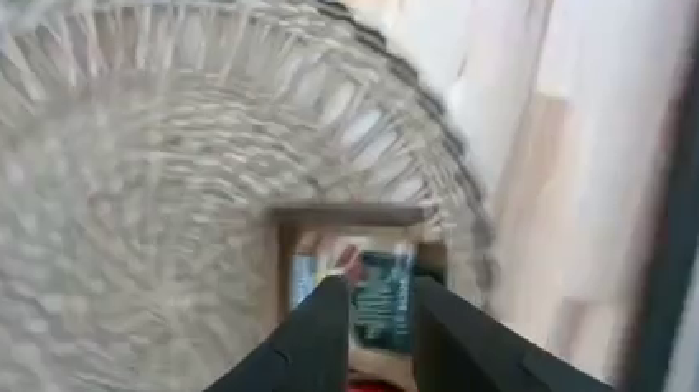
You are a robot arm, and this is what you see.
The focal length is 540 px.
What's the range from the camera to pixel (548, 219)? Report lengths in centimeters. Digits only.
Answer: 32.5
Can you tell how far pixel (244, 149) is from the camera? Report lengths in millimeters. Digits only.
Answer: 294
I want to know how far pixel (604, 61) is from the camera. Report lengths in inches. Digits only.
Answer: 12.9
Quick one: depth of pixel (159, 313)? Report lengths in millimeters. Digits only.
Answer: 287
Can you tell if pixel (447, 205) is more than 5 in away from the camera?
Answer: Yes
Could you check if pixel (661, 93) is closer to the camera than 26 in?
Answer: Yes
